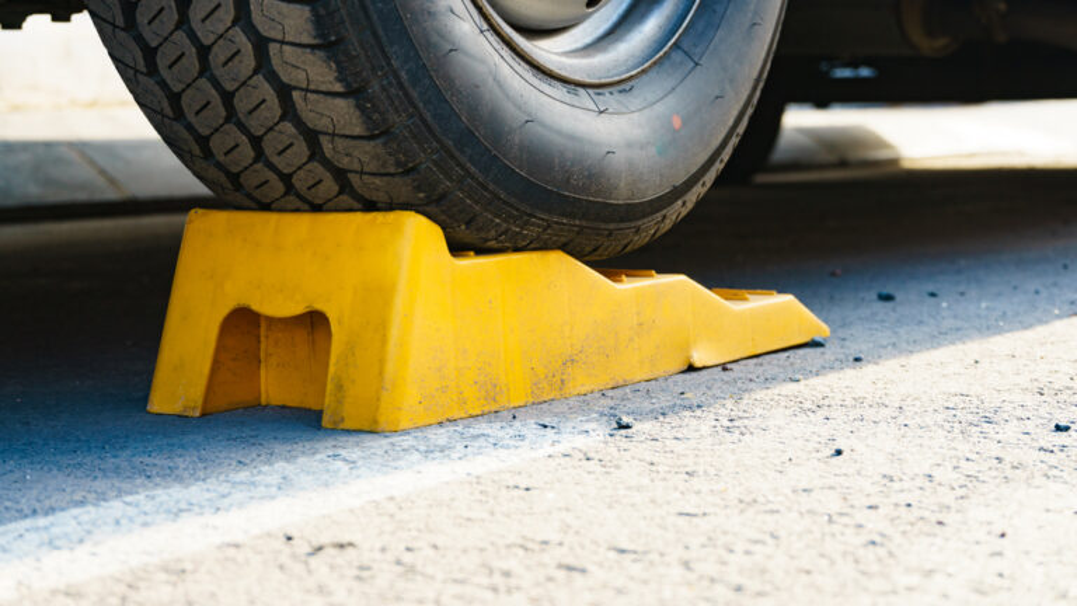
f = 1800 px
Query: Say the depth of the yellow leveling block. Answer in m. Format: JSON
Result: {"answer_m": 1.25}
Query: What's the depth of the point at [391, 271] in this frame in m? Format: JSON
Result: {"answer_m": 1.24}
Query: Give me the direct distance from the point at [400, 341] to the yellow leveling block located at [429, 323]. Answer in m. Format: JSON
Result: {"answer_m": 0.03}
